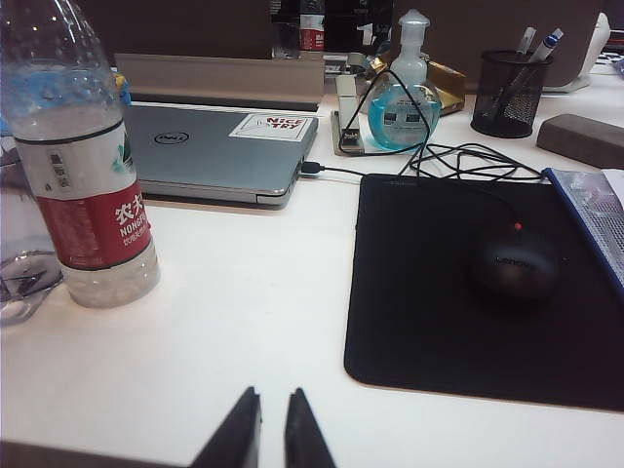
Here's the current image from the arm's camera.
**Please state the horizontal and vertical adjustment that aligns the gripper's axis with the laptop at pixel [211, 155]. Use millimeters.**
left by 118 millimeters; down by 103 millimeters

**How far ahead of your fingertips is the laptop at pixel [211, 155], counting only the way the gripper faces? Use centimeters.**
~40.2 centimeters

